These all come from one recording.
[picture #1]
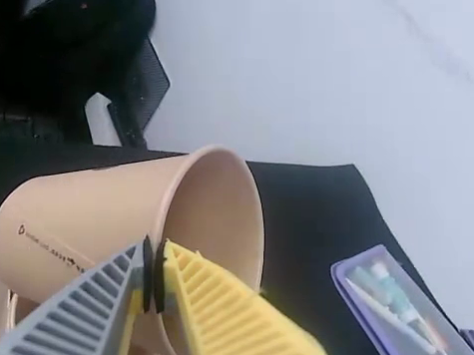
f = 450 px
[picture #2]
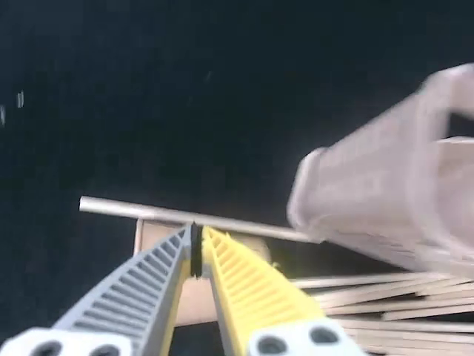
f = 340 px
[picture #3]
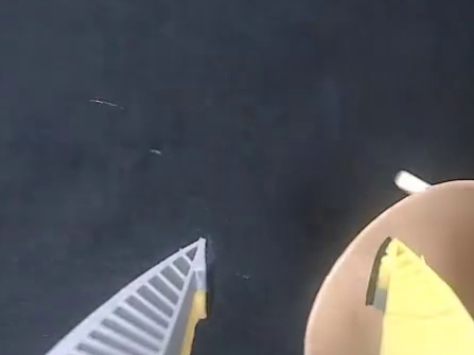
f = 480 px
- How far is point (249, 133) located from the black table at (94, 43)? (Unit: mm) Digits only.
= 60
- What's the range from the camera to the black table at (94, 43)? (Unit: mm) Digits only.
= 164
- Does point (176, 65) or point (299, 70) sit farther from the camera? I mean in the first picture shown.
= point (176, 65)
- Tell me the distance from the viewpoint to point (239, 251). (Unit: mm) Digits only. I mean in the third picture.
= 169
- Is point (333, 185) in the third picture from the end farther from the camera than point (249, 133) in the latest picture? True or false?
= True.
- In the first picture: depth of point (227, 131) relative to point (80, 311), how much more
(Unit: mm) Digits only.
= 1012
